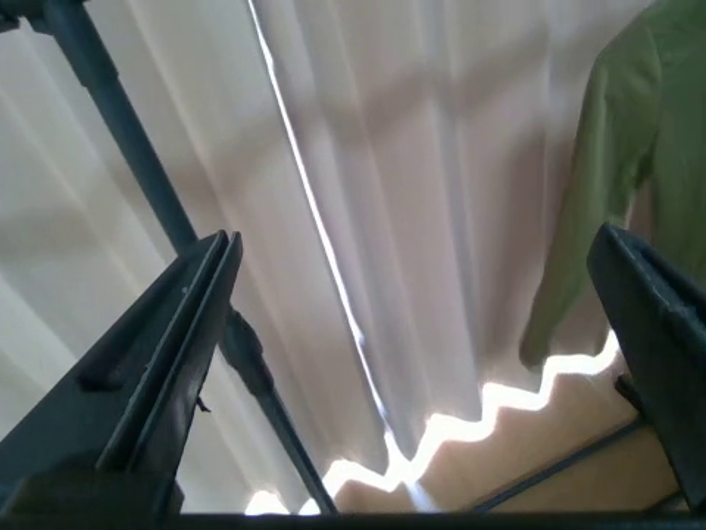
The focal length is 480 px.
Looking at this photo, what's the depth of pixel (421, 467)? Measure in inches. 40.9 inches.
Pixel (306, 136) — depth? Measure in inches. 21.5 inches.
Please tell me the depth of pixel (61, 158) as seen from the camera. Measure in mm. 478 millimeters.
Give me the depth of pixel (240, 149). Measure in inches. 20.9 inches.
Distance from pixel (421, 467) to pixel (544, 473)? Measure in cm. 26.2 centimeters.
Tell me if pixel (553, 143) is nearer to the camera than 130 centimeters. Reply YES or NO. YES.
